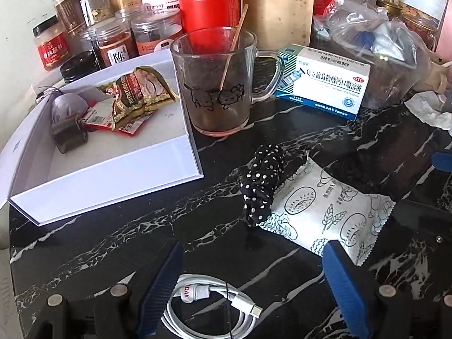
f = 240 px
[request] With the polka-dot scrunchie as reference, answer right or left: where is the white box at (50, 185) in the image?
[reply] Left
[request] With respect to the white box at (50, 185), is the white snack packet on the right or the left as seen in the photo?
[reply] Right
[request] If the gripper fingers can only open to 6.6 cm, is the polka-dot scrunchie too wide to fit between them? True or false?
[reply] False
